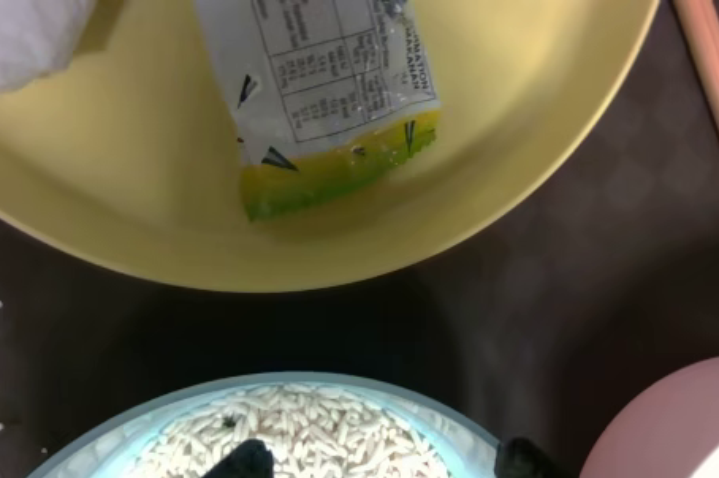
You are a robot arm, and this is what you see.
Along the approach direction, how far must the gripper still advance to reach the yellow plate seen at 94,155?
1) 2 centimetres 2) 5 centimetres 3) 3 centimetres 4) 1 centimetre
2
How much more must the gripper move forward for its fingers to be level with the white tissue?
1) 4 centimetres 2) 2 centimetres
1
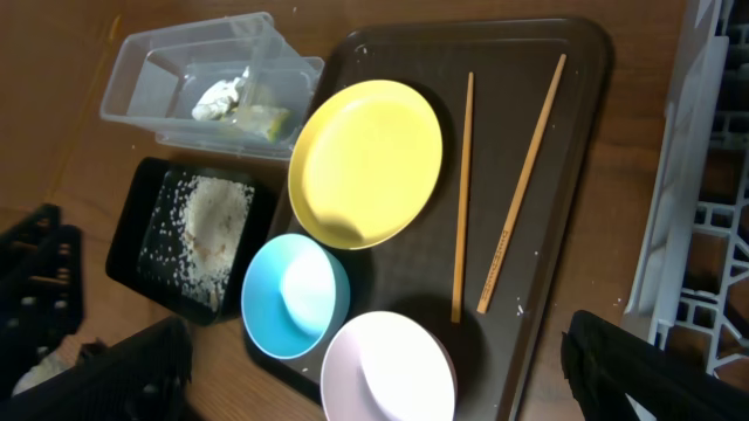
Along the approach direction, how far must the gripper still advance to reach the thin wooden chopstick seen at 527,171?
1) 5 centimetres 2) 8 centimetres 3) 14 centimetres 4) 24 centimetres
4
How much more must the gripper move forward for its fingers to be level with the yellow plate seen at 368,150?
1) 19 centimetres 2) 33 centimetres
2
